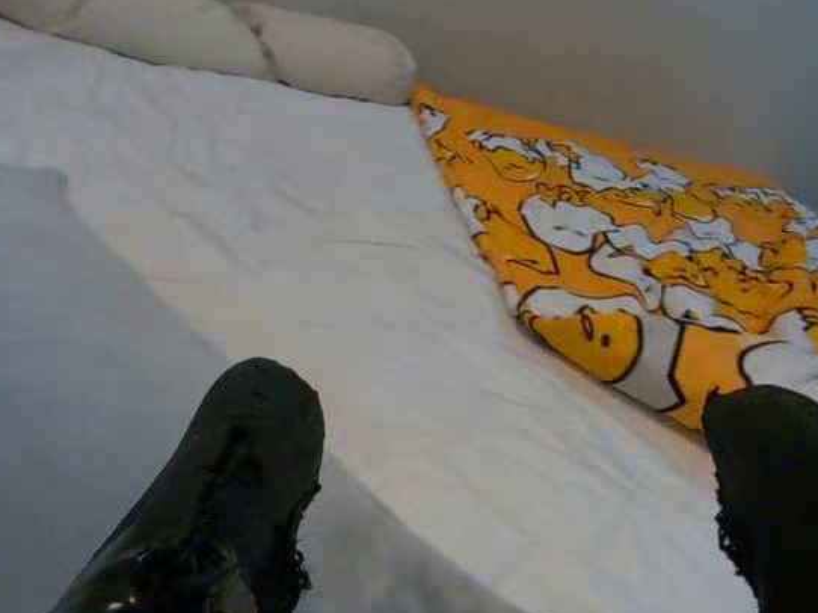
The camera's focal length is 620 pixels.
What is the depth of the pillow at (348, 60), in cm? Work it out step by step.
Physical size ≈ 26.3 cm
Endpoints: (262, 42), (415, 75)
Size in the image = √((415 - 262)² + (75 - 42)²) = 157 px
Depth = focal length × physical size / size in the image = 620 × 26.3 / 157 = 103.9 cm
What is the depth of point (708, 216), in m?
0.993
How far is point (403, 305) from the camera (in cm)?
55.7
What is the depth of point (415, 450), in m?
0.413
